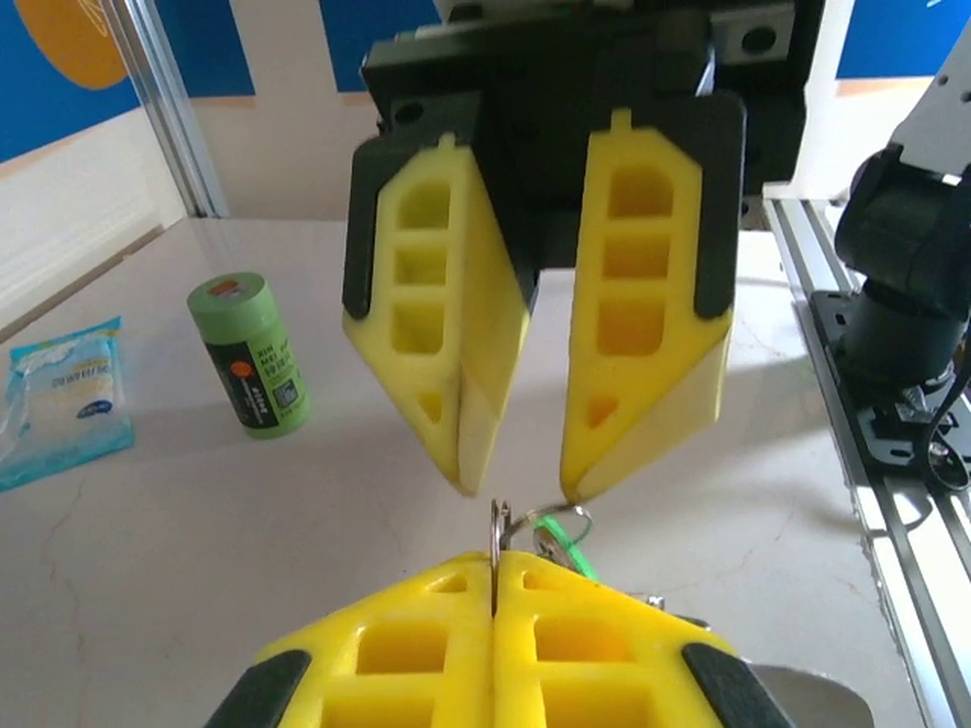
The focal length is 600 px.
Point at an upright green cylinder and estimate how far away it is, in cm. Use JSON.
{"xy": [251, 352], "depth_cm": 37.6}
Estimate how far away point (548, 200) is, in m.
0.150
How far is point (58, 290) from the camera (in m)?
0.648
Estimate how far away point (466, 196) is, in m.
0.112
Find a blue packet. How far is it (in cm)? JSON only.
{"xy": [61, 402], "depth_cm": 45.1}
